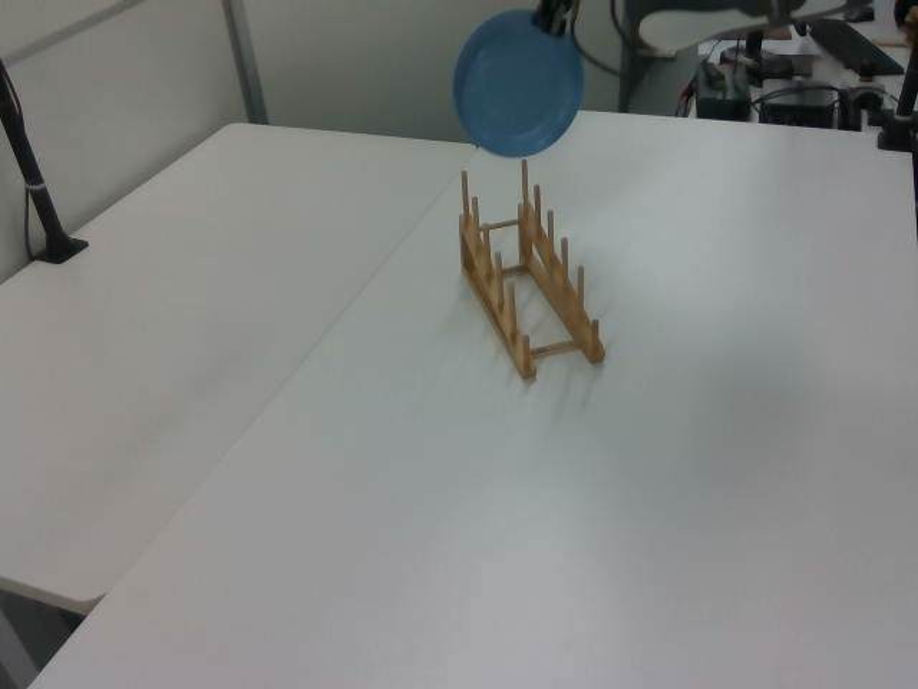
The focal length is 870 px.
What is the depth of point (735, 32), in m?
0.936
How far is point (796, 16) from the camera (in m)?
0.896
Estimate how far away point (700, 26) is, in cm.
92.9
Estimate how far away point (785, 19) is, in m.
0.903
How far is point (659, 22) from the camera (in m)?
0.935
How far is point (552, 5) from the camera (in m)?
1.131
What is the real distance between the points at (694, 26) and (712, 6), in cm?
2.9
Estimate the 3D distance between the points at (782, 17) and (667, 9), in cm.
11.6
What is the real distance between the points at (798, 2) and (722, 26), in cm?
8.0
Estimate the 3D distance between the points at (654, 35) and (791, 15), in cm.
13.9
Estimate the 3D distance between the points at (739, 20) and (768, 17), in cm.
2.8
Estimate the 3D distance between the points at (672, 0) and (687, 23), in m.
0.030
